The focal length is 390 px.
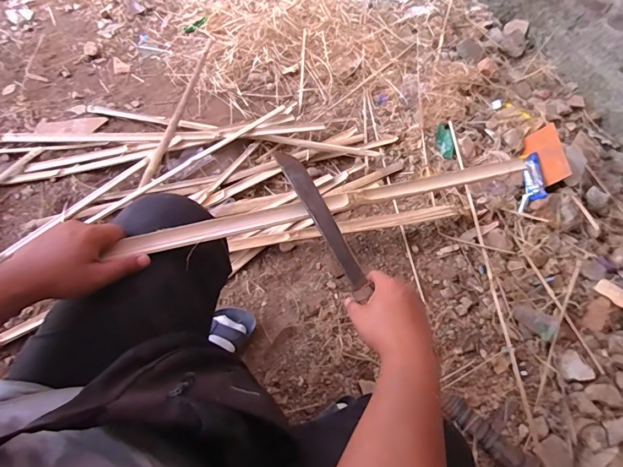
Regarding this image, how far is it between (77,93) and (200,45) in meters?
0.416

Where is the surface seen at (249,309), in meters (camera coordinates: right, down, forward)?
(-0.144, 0.176, 0.902)

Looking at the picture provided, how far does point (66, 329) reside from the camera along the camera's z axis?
46.9 cm

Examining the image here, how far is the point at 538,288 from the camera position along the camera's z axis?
1003 millimetres

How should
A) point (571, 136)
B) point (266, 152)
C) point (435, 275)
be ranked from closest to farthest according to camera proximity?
point (435, 275) → point (266, 152) → point (571, 136)

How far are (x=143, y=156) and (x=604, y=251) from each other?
1.296 metres

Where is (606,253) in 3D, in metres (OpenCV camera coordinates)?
(0.822, 0.056, 1.082)

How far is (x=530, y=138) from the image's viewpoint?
3.841ft

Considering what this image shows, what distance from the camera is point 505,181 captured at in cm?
111.9

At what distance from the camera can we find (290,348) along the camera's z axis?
87.3 centimetres

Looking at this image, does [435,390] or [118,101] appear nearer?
[435,390]

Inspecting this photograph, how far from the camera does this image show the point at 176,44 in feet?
4.388

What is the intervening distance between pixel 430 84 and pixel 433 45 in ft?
0.689

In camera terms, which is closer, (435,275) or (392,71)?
(435,275)

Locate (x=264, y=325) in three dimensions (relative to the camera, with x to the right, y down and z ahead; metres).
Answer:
(-0.108, 0.210, 0.889)

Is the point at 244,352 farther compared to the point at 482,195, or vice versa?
the point at 482,195

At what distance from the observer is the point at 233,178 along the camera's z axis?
1.068m

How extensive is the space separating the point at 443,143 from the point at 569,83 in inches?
24.42

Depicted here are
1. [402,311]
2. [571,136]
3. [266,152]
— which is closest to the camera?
[402,311]

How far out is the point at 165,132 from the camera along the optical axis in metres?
1.076

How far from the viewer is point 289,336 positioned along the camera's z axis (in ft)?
2.895

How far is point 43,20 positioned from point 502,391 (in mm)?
1824

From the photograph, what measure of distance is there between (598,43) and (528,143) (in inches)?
18.67
